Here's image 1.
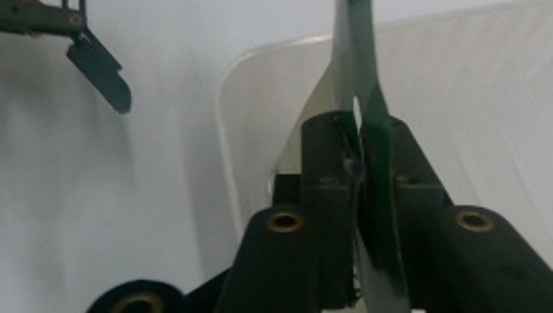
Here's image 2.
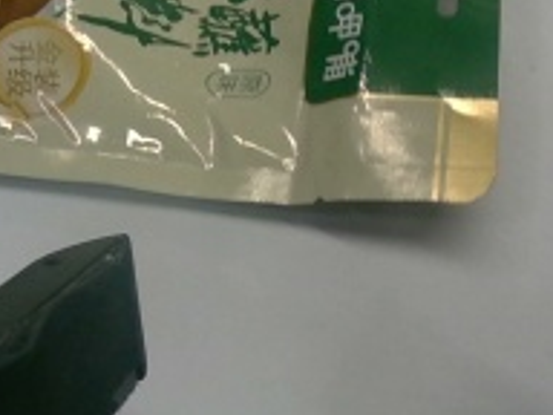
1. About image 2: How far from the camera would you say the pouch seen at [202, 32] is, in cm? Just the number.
18.5
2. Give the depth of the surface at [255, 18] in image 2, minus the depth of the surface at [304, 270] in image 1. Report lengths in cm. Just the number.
12.2
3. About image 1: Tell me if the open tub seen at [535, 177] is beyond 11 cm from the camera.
yes
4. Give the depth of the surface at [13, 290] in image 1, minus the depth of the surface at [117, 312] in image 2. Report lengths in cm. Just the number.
14.9
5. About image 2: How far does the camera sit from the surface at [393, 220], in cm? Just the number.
16.1
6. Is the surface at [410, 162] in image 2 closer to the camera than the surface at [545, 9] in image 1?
yes
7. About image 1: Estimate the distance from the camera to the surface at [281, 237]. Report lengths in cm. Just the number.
6.9
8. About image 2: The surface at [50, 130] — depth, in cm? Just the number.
17.7
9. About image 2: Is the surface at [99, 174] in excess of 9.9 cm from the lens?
yes
